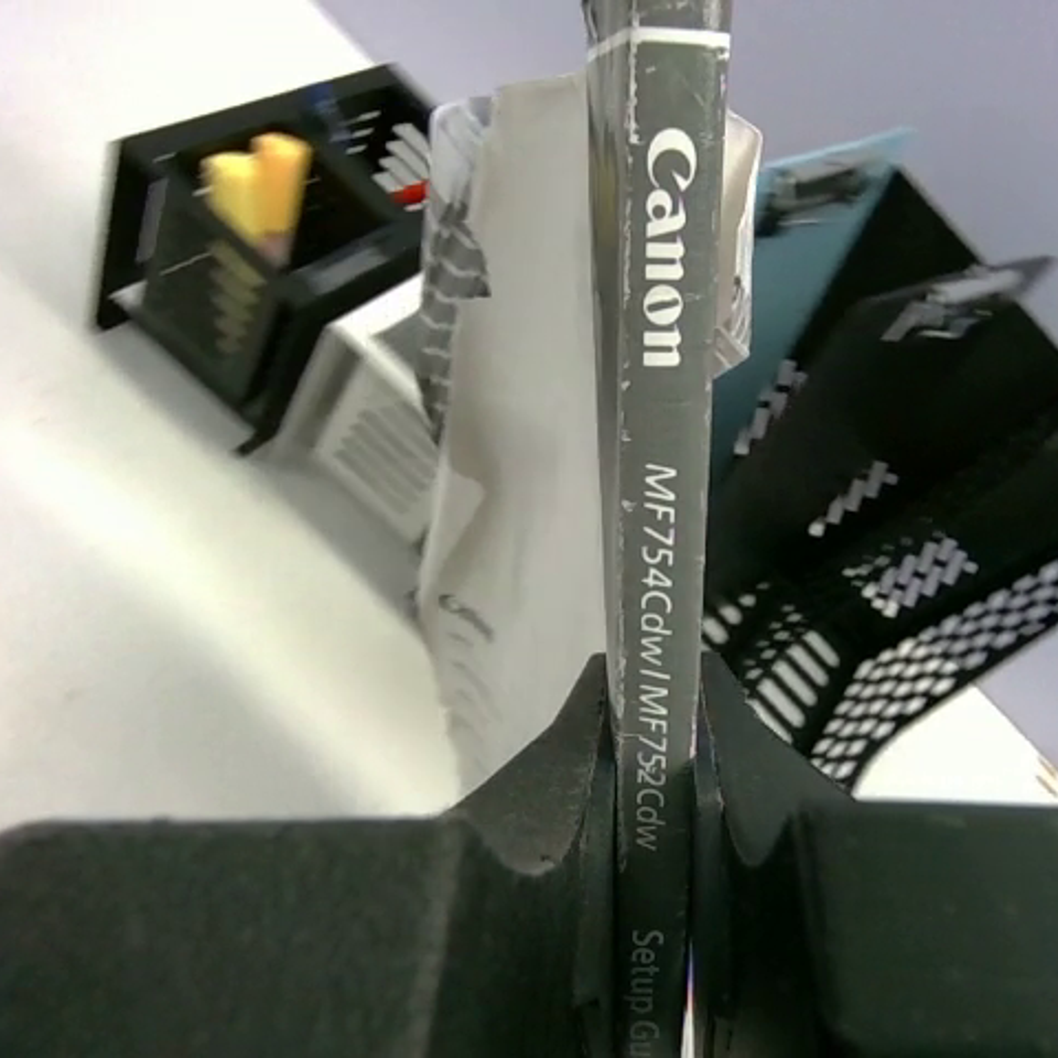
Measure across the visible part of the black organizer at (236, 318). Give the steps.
Actual size ≈ 20.5 cm
Opposite edges: (152, 336), (388, 66)
Size in pixels = sqrt((388 - 152)^2 + (336 - 66)^2) = 359 px
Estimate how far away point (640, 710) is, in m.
0.098
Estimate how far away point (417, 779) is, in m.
0.448
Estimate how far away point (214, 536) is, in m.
0.449
